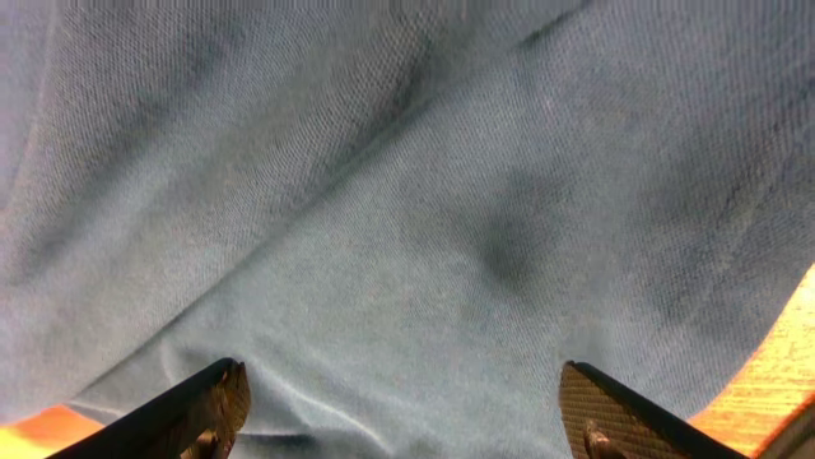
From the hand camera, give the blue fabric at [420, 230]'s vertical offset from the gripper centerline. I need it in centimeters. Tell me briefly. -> Nudge it 1.6 cm up.
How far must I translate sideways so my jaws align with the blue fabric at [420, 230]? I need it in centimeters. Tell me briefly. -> Roughly 0.5 cm right for the blue fabric at [420, 230].
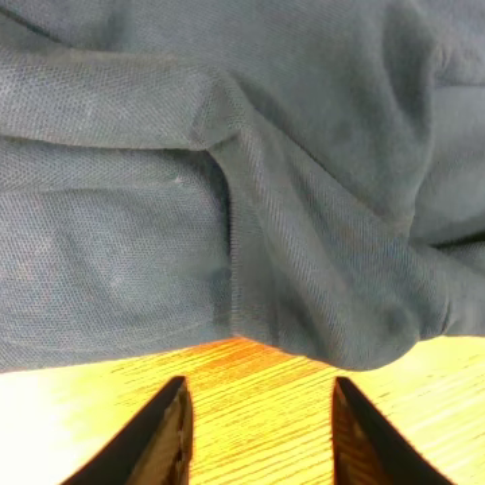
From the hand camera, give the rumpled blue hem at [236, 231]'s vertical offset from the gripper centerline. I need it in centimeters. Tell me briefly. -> Nudge it 0.2 cm up.
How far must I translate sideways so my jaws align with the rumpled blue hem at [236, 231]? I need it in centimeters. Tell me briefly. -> Roughly 1.0 cm left for the rumpled blue hem at [236, 231].
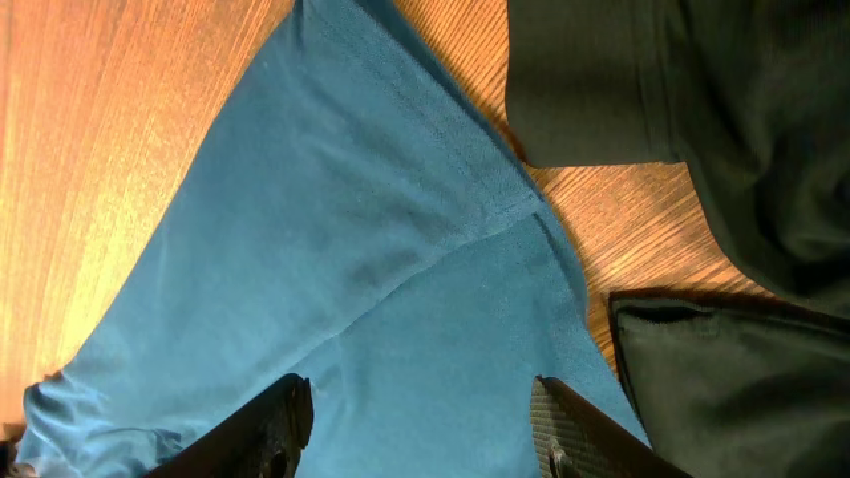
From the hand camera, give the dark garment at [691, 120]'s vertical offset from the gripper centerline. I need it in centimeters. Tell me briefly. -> Nudge it 4.4 cm up.
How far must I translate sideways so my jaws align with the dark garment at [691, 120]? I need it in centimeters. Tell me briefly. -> Roughly 10.4 cm right for the dark garment at [691, 120].
